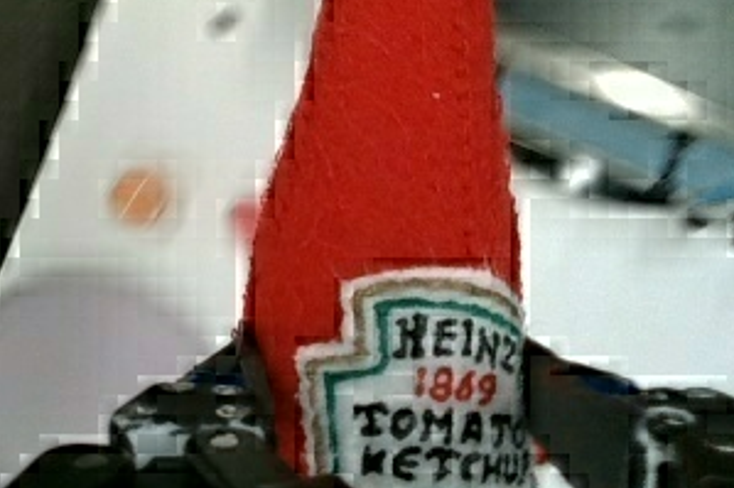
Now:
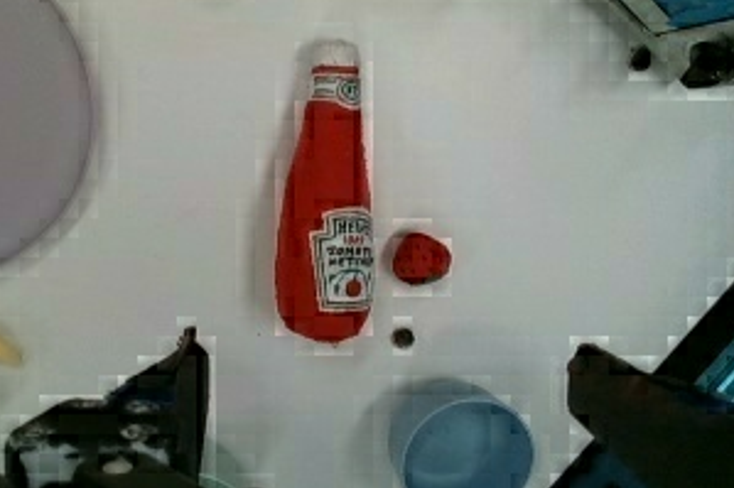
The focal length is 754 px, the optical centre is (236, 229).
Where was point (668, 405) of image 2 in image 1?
on the gripper
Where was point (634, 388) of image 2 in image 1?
on the gripper
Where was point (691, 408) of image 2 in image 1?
on the gripper
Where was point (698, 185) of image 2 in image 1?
out of view
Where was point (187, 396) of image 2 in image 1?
on the gripper
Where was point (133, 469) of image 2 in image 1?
on the gripper
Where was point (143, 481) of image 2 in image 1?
on the gripper
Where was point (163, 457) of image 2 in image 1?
on the gripper
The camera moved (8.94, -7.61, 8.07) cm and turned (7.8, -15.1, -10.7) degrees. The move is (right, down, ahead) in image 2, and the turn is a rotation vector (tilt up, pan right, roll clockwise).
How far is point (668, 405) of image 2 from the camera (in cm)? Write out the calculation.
Match in image 1: it moves with the camera, so can't triangulate
Depth by eye ≈ 13.2 cm
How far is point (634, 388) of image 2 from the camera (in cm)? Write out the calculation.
Match in image 1: it moves with the camera, so can't triangulate
Depth by eye ≈ 14.7 cm
